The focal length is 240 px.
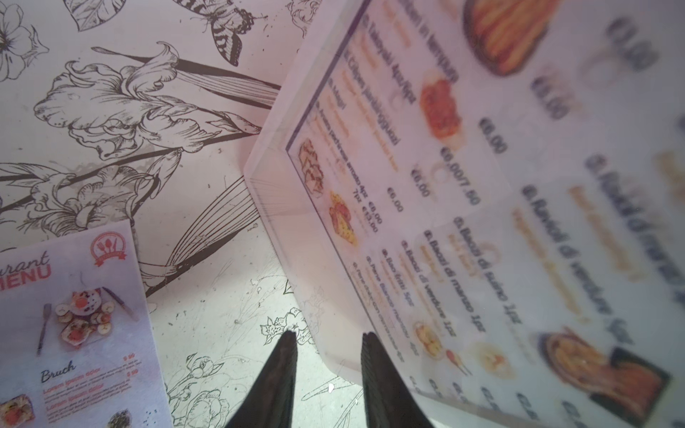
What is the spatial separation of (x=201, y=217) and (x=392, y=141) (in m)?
0.167

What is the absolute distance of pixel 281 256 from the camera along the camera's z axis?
0.193m

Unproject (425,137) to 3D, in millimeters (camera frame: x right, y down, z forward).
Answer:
(31, -22, 78)

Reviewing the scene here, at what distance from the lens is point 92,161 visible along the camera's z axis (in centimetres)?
18.0

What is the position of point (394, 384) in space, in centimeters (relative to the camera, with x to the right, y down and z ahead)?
(1.8, 4.6, 6.7)

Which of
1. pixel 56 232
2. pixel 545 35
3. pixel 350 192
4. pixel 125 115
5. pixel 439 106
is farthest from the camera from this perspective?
pixel 125 115

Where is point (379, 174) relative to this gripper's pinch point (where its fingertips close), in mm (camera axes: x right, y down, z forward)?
(19, -64, 2)

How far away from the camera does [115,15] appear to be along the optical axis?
0.206m

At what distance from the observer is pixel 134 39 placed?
0.206 meters

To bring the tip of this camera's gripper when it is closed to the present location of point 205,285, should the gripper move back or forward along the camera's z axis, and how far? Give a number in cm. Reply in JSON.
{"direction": "forward", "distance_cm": 8.9}

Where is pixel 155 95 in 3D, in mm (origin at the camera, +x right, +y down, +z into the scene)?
(-148, -90, 202)

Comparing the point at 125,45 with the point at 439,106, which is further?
the point at 125,45

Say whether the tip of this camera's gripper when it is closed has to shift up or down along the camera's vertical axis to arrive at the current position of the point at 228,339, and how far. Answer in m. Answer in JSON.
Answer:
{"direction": "down", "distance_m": 0.041}

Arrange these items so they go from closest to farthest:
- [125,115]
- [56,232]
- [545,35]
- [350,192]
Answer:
[545,35] < [350,192] < [56,232] < [125,115]

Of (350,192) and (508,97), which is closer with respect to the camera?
(508,97)

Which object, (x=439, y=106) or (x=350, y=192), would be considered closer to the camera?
(x=439, y=106)

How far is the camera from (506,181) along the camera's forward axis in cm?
6.5

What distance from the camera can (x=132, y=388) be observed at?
16.0 centimetres

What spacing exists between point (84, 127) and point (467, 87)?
0.256 metres

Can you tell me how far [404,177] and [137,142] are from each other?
0.212 metres

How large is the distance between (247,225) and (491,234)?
176 millimetres

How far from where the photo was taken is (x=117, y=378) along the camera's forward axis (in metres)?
0.159

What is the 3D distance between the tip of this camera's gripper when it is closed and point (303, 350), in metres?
0.115

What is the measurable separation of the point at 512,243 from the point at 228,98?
0.233 m

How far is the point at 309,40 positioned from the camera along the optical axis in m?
0.104

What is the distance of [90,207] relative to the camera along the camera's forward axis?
17.4cm

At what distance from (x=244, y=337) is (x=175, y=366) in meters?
0.047
